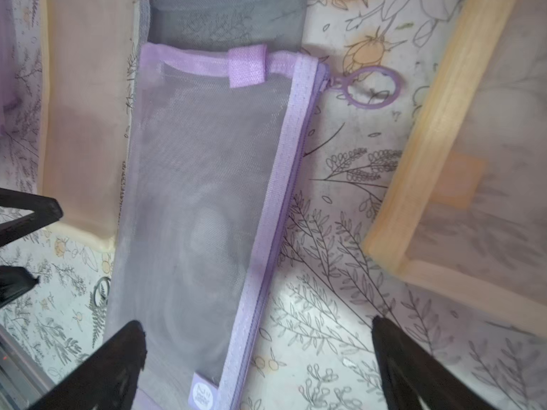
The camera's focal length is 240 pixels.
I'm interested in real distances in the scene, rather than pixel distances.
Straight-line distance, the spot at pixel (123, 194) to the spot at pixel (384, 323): eight inches.
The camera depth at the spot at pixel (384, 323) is four inches.
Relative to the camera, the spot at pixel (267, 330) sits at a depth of six inches.
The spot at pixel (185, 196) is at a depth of six inches.
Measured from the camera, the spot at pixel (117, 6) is seven inches away.
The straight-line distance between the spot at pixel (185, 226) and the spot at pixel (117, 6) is seven inches.
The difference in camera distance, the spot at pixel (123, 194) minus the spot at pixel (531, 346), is three inches.
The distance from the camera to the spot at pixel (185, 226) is six inches.
